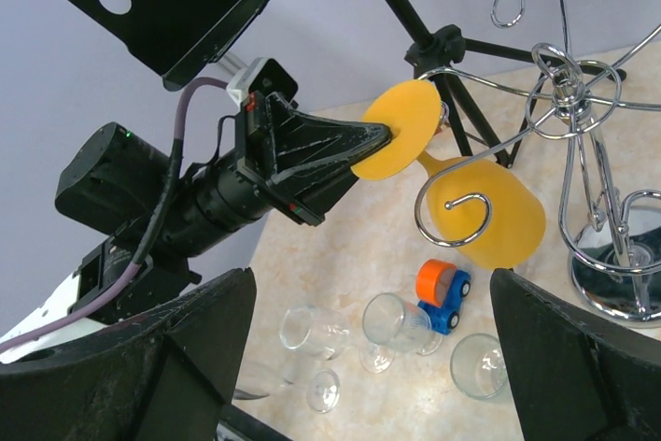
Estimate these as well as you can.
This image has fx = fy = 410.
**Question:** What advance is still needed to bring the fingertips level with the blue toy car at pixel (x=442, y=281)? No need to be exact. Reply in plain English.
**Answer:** 21 centimetres more.

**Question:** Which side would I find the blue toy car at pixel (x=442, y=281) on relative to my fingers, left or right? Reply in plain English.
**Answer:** From what I can see, right.

